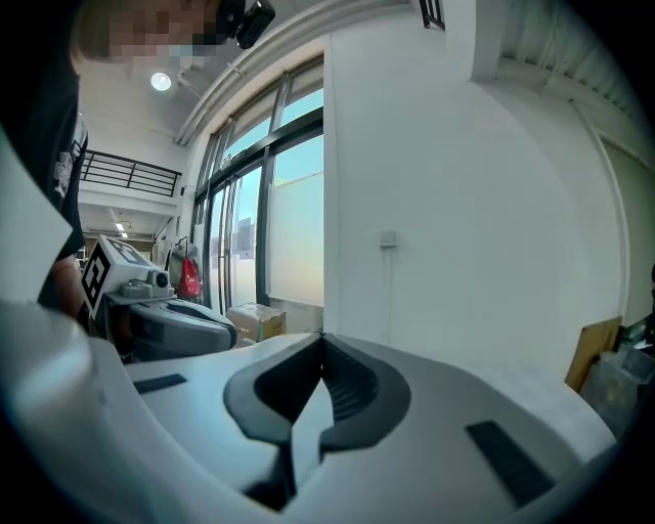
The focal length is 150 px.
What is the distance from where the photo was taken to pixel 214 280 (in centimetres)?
217.2

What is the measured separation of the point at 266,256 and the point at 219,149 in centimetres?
292.2

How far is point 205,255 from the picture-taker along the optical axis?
2284 millimetres

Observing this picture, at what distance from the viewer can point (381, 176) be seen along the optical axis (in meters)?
0.768

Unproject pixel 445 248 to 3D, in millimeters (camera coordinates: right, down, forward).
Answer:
(568, -42, 621)

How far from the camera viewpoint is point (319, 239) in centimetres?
133.5

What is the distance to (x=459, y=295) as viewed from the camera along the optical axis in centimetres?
58.2

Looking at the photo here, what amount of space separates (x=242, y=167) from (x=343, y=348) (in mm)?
2624

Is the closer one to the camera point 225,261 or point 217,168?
point 225,261

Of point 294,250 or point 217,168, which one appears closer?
point 294,250

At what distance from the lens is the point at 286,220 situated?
1528 mm

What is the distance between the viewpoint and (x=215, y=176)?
2.265 metres

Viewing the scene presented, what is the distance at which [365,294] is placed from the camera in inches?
31.41

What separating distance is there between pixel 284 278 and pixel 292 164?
1269 millimetres

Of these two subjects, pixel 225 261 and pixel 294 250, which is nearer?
pixel 294 250

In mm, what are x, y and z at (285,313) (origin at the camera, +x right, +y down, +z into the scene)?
(-346, 481, 1239)

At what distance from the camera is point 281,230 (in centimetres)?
155.5

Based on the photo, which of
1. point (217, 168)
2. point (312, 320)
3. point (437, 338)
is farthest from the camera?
point (217, 168)

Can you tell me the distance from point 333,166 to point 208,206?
2.671 meters

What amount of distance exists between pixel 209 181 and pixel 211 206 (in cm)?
55.8

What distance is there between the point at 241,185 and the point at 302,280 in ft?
5.588

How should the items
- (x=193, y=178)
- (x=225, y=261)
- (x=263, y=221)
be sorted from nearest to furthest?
(x=263, y=221) < (x=225, y=261) < (x=193, y=178)

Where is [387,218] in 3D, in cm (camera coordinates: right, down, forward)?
(32.0, -20.1, 75.5)
